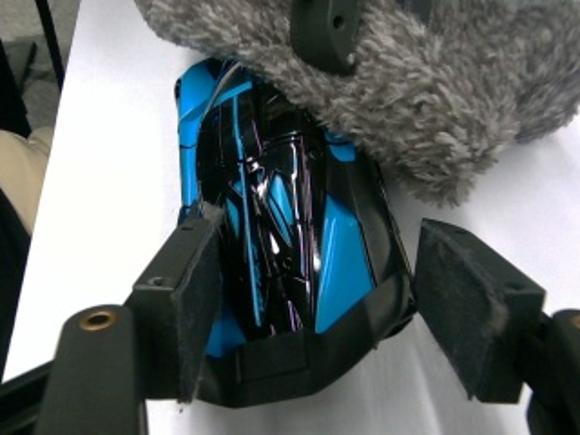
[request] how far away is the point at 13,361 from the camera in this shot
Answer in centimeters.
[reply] 11.8
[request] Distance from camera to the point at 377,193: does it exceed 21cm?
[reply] Nope.
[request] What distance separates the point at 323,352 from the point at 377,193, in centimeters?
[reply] 4.0
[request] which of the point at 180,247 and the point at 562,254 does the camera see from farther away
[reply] point at 562,254
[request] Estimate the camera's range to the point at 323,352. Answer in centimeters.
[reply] 8.0
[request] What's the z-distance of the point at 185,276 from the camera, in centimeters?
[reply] 6.9
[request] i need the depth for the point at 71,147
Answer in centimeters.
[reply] 16.4
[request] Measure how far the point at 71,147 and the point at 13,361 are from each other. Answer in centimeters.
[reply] 8.8
